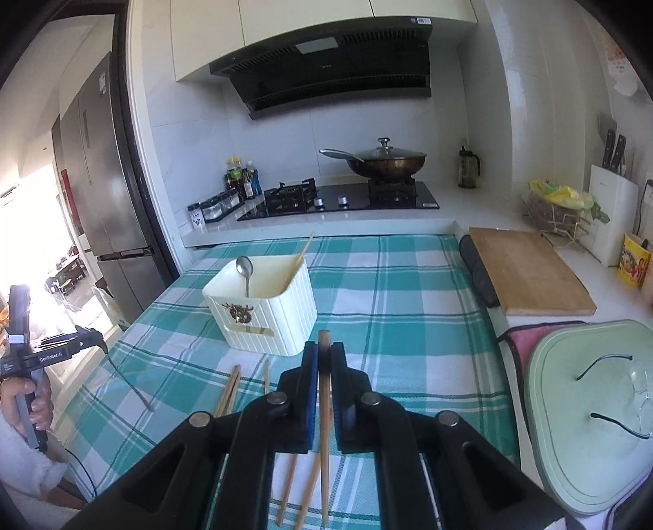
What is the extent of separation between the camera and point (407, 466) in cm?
4.7

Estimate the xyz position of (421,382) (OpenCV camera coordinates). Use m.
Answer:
(0.143, 0.144, 0.321)

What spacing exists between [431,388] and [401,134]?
3.745ft

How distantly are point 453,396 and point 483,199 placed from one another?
2.666 ft

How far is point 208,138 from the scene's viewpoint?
1.019 metres

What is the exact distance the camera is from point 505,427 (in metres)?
0.217

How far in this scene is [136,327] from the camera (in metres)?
0.535

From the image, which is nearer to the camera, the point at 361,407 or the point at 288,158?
the point at 361,407

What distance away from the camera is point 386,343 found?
39.8cm

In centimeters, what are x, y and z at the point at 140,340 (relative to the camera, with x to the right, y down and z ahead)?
(-45.1, 14.4, 48.9)

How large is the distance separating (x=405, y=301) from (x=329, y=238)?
1.212 ft

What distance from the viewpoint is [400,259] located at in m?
0.614

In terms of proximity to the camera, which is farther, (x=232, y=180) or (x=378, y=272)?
(x=232, y=180)

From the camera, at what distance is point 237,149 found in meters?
1.235

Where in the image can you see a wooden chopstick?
(324, 391)

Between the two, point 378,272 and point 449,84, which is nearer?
point 378,272

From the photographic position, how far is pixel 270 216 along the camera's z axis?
90.1 centimetres

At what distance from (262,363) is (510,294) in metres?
0.428
